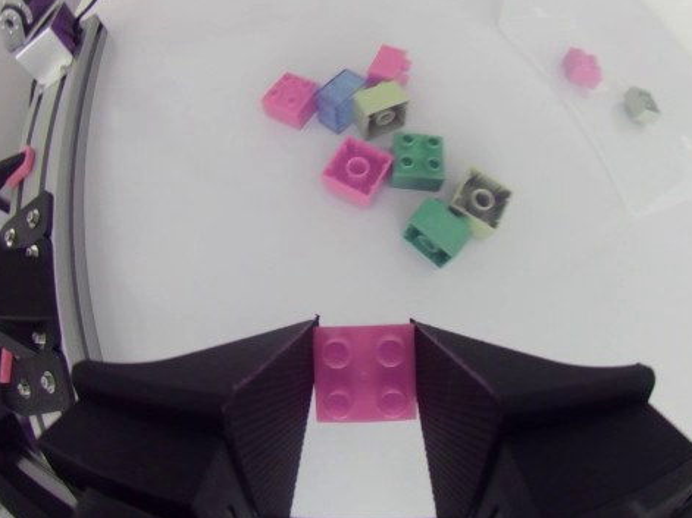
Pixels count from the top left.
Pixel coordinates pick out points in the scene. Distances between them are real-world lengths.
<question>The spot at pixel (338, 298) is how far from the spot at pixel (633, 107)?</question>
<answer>About 32.7 cm.</answer>
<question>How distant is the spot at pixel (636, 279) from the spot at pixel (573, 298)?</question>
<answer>About 7.2 cm.</answer>
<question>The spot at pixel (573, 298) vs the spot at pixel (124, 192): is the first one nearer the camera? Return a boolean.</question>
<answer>True</answer>
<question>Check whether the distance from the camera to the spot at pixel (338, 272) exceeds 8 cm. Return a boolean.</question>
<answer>True</answer>
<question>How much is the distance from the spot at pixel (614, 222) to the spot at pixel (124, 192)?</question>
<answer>About 38.4 cm.</answer>
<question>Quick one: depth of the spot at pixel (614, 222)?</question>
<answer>About 19.6 cm.</answer>
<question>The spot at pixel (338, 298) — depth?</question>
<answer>About 19.4 cm.</answer>
